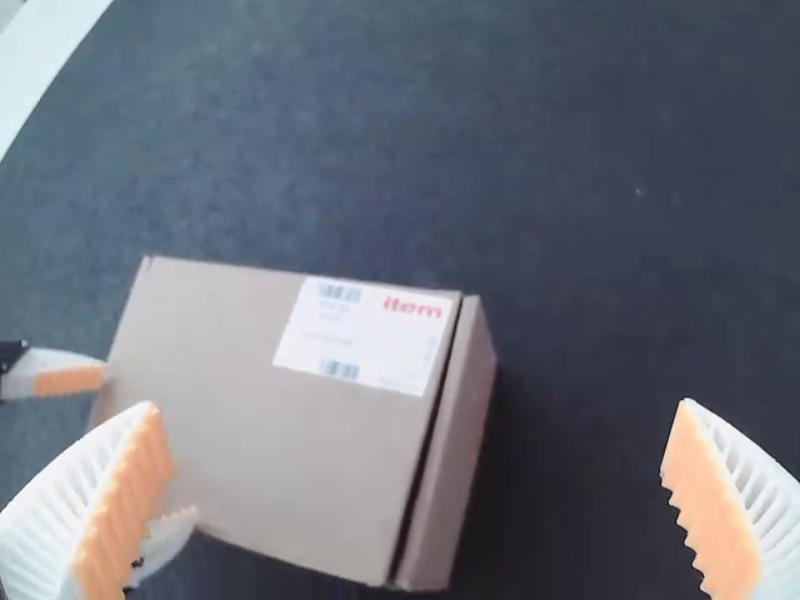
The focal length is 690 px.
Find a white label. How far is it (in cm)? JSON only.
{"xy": [363, 331], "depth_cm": 29.3}
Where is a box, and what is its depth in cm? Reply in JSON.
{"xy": [300, 424], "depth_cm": 28.3}
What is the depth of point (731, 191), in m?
0.383
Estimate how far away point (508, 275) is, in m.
0.393
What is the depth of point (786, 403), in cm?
32.3
